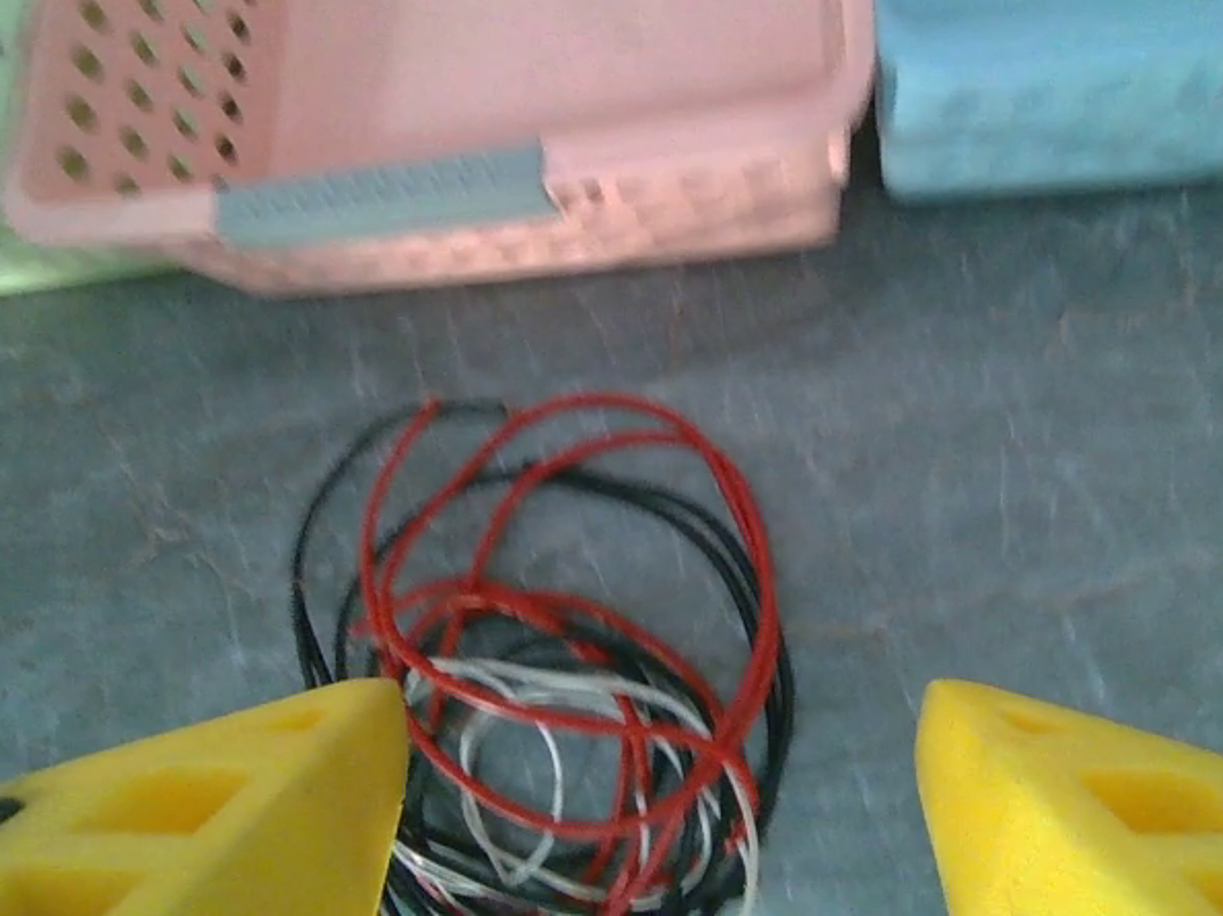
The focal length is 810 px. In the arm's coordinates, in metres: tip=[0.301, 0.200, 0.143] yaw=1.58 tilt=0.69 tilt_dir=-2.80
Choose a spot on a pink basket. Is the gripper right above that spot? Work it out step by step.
Pink basket: pixel (285, 108)
Where the gripper would land: (781, 642)
Offset right in the image ≈ -0.168 m
Offset up in the image ≈ 0.178 m
Image right, in the arm's axes = (cos(yaw), sin(yaw)) = (cos(1.58), sin(1.58)) = (-0.009, 1.000)
Image up, in the arm's axes = (-sin(yaw), cos(yaw)) = (-1.000, -0.009)
Move = offset right × image right + offset up × image up = -0.168 × (-0.009, 1.000) + 0.178 × (-1.000, -0.009) = (-0.176, -0.170) m
Goal = tip + move = (0.301, 0.200) + (-0.176, -0.170) = (0.125, 0.030) m
Distance to move = √((-0.176)² + (-0.170)²) = 0.245 m
Lined up (within 0.02 m)? 0.245 ≥ 0.02, so no
